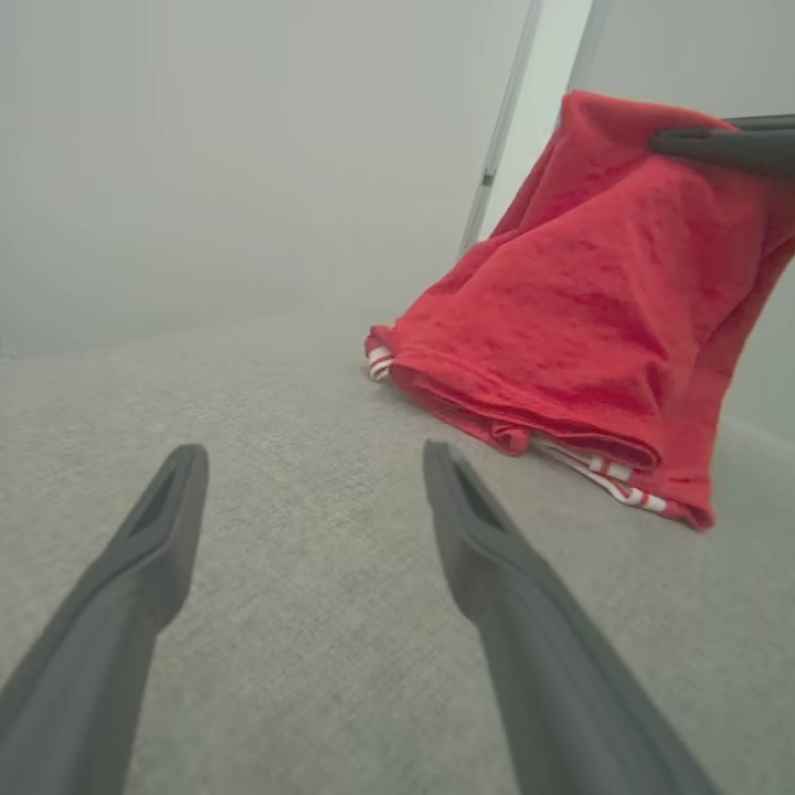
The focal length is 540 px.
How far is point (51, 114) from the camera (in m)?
0.496
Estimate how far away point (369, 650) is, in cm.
15.1
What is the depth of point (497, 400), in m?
0.283
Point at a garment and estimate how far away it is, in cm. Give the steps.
Location: (568, 346)
Endpoints: (534, 442), (674, 108)
Size in pixels = √((674 - 534)² + (442 - 108)²) = 362 px
Physical size ≈ 19.5 cm
Distance = focal length · physical size / size in pixels = 540 · 19.5 / 362 = 29.1 cm
